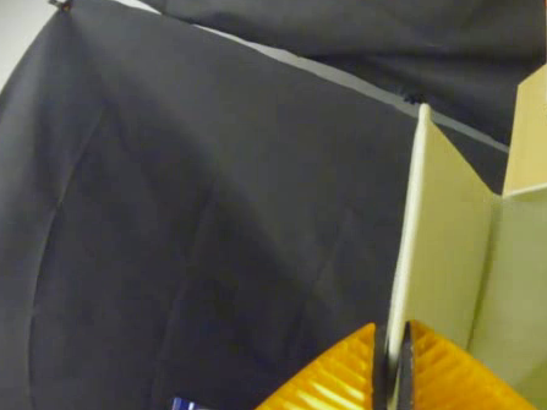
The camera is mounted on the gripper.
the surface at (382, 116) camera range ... 97.3 cm
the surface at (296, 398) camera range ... 9.6 cm
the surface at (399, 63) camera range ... 91.0 cm
